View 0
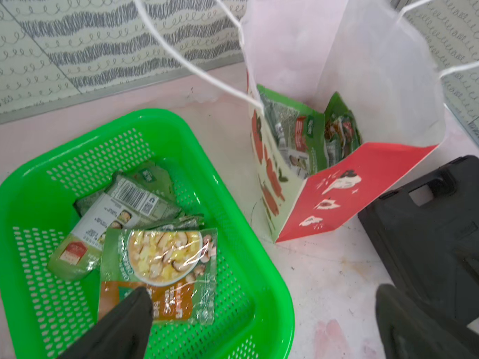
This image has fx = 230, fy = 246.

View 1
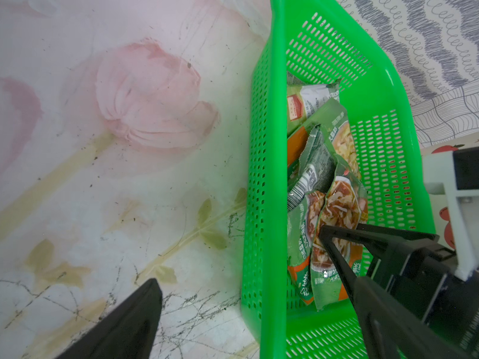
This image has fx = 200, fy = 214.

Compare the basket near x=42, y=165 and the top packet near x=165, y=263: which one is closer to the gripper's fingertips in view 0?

the top packet

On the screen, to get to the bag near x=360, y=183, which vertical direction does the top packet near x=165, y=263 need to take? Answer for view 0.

up

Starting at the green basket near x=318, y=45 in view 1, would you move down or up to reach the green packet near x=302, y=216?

down

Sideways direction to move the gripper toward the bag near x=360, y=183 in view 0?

right

